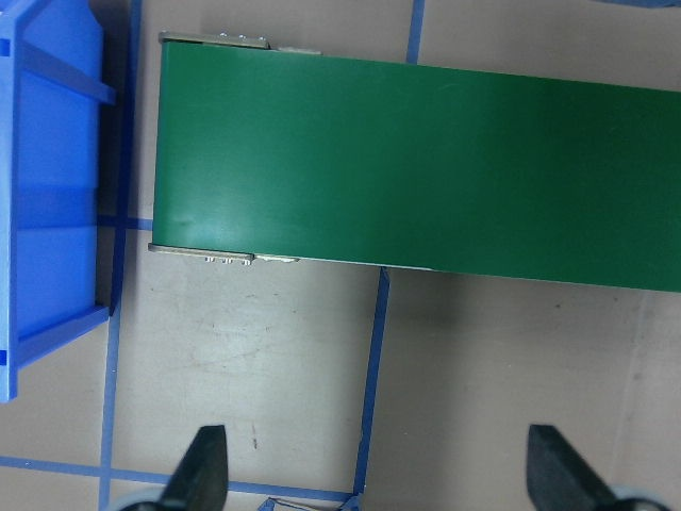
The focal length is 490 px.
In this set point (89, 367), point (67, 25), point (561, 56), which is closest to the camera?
point (67, 25)

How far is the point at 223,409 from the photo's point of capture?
18.08 inches

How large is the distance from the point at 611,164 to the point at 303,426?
34.3cm

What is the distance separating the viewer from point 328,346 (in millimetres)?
453

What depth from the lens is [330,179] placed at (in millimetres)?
370

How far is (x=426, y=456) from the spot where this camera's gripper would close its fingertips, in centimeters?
33.8

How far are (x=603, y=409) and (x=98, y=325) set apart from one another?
47.4 cm

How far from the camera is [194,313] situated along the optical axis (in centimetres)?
44.9

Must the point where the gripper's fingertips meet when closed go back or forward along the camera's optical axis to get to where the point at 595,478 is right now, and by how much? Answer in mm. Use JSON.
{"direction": "back", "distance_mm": 46}

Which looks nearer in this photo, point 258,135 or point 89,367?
point 258,135

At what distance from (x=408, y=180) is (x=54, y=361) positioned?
1.176 feet

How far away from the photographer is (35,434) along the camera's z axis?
46.0 centimetres

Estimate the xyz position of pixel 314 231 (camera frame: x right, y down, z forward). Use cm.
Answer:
(-2.2, -2.0, 37.2)

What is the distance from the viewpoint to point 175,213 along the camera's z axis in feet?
1.212

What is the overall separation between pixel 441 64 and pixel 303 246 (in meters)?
0.202

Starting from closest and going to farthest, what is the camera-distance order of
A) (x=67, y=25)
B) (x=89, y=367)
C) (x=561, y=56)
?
(x=67, y=25)
(x=561, y=56)
(x=89, y=367)

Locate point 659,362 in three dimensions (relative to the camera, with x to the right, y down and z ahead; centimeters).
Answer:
(29.3, 9.7, 45.7)

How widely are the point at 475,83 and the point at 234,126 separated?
0.591ft

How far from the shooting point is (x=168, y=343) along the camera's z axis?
45.2 cm

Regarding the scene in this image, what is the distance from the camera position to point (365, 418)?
46.1 cm

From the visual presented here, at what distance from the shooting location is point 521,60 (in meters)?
0.426

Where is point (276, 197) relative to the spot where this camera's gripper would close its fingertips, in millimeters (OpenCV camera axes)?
(-63, -103, 210)

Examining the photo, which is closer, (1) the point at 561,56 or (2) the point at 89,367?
(1) the point at 561,56

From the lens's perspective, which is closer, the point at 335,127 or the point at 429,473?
the point at 335,127

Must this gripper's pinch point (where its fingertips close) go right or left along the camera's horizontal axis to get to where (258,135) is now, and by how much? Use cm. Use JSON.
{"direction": "left", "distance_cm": 7.6}

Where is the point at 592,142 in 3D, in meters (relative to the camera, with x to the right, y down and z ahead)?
(0.188, -0.087, 0.372)

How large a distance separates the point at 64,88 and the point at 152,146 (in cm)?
8.7
